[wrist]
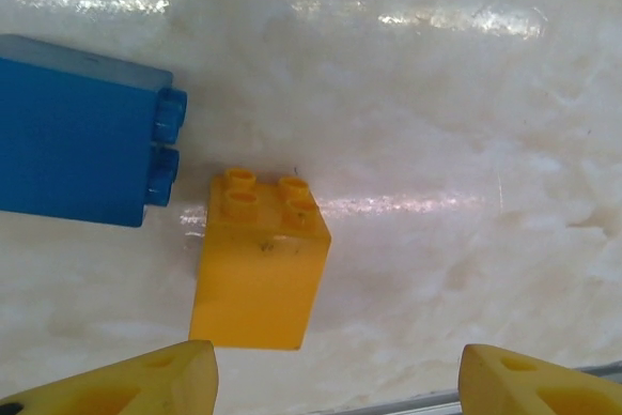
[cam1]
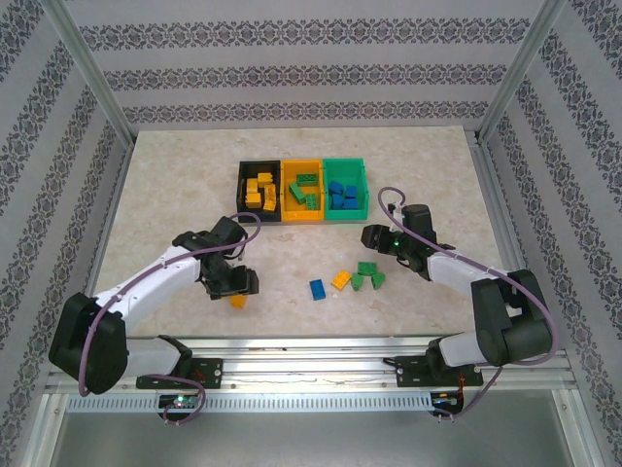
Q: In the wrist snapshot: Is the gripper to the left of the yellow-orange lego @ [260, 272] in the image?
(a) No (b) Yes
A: (a)
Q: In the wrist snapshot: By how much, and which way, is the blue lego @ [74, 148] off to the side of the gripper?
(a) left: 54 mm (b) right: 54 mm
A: (a)
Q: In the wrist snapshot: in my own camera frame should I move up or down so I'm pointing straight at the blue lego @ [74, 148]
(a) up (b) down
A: (a)
